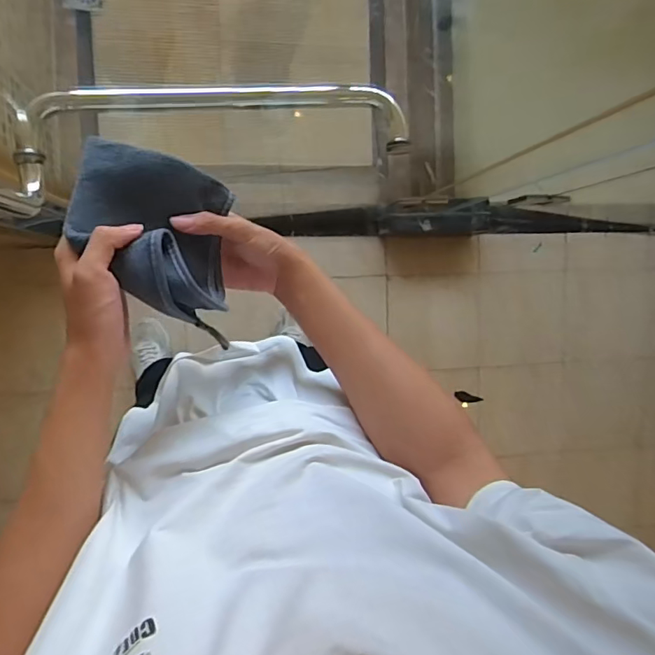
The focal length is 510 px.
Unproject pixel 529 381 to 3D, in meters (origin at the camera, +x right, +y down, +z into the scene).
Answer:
(0.591, 0.159, 1.488)

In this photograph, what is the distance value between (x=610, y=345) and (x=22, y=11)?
1.695m

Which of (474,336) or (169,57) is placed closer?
(169,57)

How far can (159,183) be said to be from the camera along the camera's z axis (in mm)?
402

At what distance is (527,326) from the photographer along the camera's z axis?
1.517 meters

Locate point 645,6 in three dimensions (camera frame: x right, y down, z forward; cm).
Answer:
(85.0, -85.7, 135.9)

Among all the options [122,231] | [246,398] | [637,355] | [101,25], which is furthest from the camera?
[637,355]

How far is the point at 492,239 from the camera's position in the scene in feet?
4.890

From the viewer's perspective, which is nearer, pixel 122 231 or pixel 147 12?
pixel 122 231

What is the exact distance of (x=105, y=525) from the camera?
375 mm

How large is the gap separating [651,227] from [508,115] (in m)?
0.667

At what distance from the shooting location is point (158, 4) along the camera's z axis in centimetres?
131.3

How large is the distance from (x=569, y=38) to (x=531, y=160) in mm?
649

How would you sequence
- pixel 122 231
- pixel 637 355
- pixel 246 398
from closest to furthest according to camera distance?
pixel 122 231 → pixel 246 398 → pixel 637 355

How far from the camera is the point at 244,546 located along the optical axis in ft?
1.088

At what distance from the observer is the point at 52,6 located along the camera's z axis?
125.1 centimetres

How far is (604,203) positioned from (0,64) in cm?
160.6

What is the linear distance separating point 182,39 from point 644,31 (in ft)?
4.029

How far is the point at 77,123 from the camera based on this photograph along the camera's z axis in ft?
4.324

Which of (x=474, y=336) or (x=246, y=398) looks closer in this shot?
(x=246, y=398)

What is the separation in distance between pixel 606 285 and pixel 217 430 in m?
1.437

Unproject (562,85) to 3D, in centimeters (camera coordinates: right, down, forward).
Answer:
(75.1, -77.3, 162.2)

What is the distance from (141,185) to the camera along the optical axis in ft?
1.294
